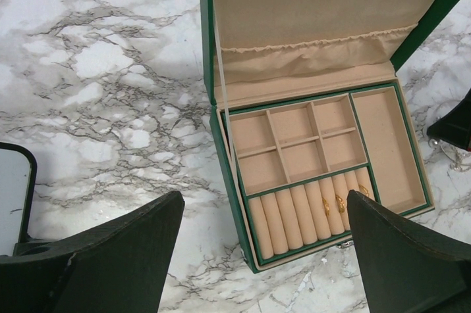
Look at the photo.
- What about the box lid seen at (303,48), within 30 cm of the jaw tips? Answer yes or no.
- yes
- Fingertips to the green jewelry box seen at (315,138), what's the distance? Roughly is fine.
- about 18 cm
